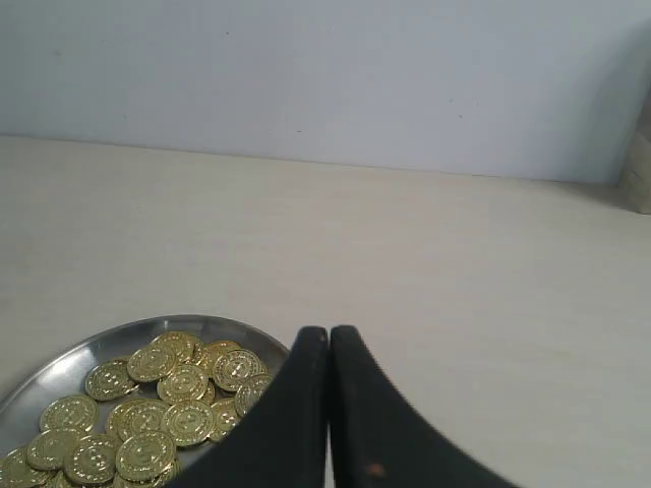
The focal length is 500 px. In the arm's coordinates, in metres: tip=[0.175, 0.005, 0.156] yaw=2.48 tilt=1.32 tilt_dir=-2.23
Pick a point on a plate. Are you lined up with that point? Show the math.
Plate: pixel (59, 378)
Going straight down, the gripper lands: below the picture
Gap right in the picture ≈ -0.182 m
Gap up in the picture ≈ 0.155 m
Picture right, in the arm's axes = (cos(yaw), sin(yaw)) = (cos(2.48), sin(2.48)) = (-0.789, 0.614)
Picture up, in the arm's axes = (-sin(yaw), cos(yaw)) = (-0.614, -0.789)
Move = gap right · picture right + gap up · picture up = -0.182 · (-0.789, 0.614) + 0.155 · (-0.614, -0.789) = (0.048, -0.234) m
Target = tip + move = (0.175, 0.005) + (0.048, -0.234) = (0.223, -0.229) m
Distance to move = √(0.048² + (-0.234)²) = 0.239 m
Lined up (within 0.02 m)? 0.239 ≥ 0.02, so no
